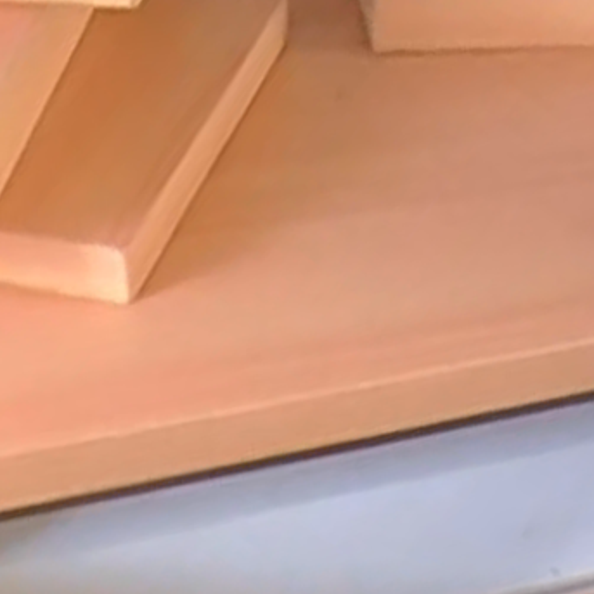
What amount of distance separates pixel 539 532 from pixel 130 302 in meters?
0.163

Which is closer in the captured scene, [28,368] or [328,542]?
[28,368]

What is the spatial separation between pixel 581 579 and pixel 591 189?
0.452ft

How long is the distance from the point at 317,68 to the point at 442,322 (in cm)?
13.1

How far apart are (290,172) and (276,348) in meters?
0.081

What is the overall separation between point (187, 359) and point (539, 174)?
0.146 metres

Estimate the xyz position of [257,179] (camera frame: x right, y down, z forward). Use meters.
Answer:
(-0.012, -0.035, 0.402)

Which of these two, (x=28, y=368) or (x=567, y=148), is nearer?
(x=28, y=368)

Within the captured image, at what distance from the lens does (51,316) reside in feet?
1.146

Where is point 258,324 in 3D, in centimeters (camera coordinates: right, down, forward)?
(-1.0, 0.7, 35.3)

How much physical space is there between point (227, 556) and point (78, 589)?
0.147 feet

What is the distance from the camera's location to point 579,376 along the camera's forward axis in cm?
36.7

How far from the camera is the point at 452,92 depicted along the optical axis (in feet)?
1.467

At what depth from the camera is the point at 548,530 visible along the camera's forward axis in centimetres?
43.4

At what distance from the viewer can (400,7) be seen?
1.492 feet

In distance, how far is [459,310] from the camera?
14.30 inches

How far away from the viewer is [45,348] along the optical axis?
339 mm

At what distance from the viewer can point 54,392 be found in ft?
1.083

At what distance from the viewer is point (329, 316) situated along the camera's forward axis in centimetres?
35.9

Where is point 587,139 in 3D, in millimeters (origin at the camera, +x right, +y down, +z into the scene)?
(96, -52, 439)
